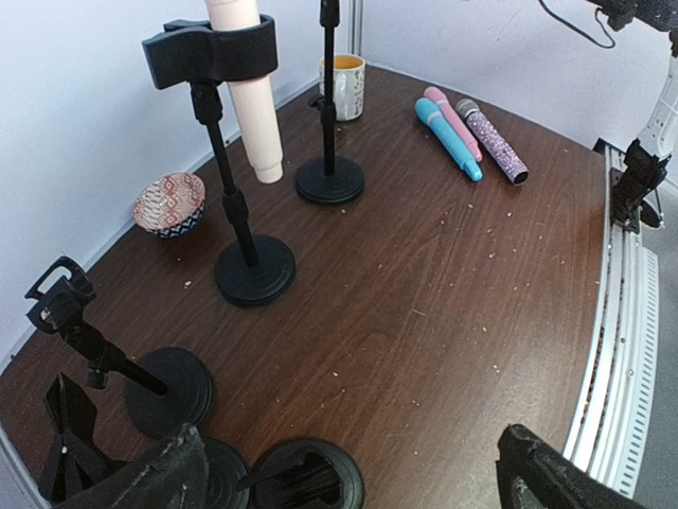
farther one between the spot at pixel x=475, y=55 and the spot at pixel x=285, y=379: The spot at pixel x=475, y=55
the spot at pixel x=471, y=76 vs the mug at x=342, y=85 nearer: The mug at x=342, y=85
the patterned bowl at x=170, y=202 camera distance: 51.9 cm
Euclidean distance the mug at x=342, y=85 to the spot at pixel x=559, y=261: 47.7 cm
